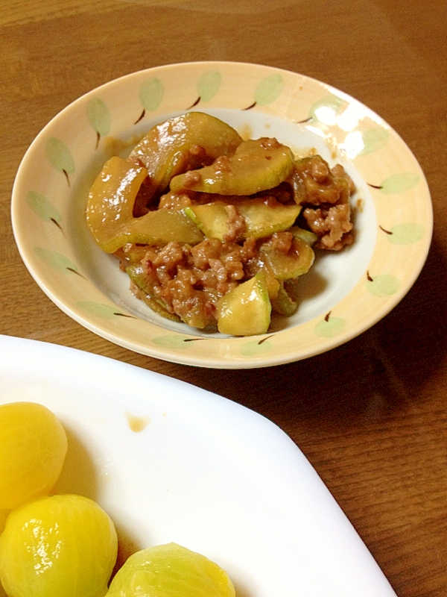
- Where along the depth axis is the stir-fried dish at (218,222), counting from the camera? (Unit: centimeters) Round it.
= 29
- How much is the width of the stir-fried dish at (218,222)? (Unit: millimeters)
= 102
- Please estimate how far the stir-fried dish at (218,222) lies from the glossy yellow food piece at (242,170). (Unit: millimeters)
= 22
